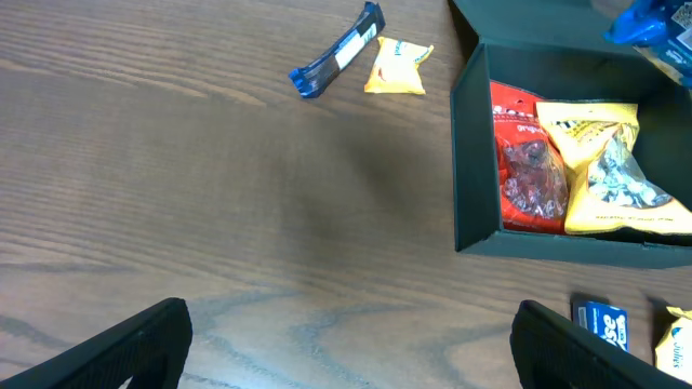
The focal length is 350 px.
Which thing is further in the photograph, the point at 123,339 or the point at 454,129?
the point at 454,129

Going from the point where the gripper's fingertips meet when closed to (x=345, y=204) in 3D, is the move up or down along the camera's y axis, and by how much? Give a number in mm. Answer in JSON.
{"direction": "up", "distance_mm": 24}

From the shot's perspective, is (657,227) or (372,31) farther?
(372,31)

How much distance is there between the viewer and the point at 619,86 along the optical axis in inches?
13.83

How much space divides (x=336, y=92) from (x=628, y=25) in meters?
0.248

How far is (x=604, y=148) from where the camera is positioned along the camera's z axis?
0.324 m

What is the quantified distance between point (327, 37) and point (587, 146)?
0.972 feet

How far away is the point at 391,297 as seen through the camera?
1.020 feet

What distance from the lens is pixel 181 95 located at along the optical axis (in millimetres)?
363

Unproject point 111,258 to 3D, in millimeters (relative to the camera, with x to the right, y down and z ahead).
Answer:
(-206, 55, 302)

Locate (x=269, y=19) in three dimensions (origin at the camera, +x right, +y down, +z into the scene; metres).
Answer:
(-0.092, -0.204, 0.407)

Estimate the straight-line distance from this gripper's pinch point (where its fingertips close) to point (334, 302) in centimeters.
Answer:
21.9

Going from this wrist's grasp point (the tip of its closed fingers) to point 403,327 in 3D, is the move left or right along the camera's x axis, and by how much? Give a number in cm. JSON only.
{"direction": "right", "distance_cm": 4.8}

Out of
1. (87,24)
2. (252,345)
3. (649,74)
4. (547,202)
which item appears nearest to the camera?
(252,345)

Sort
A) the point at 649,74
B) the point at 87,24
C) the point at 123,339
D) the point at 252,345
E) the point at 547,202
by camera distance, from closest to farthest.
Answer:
the point at 123,339 → the point at 252,345 → the point at 547,202 → the point at 649,74 → the point at 87,24

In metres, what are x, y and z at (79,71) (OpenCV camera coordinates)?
(-0.282, -0.129, 0.363)

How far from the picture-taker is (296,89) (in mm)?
377

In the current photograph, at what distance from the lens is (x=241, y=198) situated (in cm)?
33.0

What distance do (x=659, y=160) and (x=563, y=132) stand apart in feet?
0.295

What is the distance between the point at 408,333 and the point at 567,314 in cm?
15.0

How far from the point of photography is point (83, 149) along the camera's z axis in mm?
334

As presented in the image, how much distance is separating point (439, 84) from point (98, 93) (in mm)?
361

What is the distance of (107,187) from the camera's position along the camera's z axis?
0.323m

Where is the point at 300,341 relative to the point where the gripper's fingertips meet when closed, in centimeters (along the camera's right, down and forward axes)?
(-4.0, 8.9, 19.7)

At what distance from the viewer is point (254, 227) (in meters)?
0.322

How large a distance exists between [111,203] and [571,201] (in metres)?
0.416

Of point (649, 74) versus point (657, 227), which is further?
point (649, 74)
